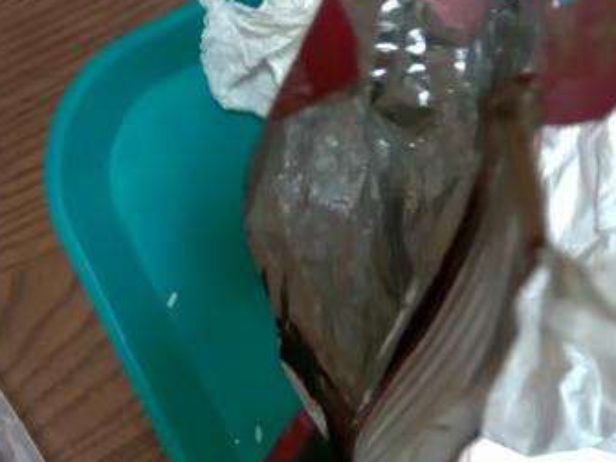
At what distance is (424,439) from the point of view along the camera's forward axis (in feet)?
0.228

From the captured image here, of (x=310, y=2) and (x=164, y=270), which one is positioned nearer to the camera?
(x=310, y=2)

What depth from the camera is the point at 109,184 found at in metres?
0.208

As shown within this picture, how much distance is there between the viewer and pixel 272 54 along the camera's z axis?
0.180m

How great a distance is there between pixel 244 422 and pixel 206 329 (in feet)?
0.118

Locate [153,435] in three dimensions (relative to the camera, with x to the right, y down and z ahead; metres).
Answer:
(-0.056, 0.074, 0.223)

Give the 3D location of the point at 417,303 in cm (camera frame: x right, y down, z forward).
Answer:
(1.3, 0.8, 6.9)

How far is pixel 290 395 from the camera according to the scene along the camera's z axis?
210 mm

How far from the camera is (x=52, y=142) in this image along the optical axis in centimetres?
19.6

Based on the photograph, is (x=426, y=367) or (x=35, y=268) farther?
(x=35, y=268)

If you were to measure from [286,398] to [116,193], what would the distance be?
0.301 feet

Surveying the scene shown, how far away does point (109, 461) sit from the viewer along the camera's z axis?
0.742ft

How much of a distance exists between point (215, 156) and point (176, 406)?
0.278 ft

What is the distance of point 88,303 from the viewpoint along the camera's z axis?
0.722ft

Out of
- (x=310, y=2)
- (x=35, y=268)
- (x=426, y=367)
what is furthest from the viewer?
(x=35, y=268)

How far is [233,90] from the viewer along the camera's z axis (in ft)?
0.629

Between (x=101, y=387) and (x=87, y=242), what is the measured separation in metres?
0.058

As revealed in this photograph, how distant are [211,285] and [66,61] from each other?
0.091 meters

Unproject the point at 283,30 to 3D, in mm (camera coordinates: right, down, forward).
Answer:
(-7, -59, 176)

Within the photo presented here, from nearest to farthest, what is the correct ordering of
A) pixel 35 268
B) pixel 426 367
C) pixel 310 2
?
pixel 426 367, pixel 310 2, pixel 35 268

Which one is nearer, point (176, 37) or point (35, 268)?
point (176, 37)

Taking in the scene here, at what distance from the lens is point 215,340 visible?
210 mm

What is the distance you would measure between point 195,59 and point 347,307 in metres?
0.148
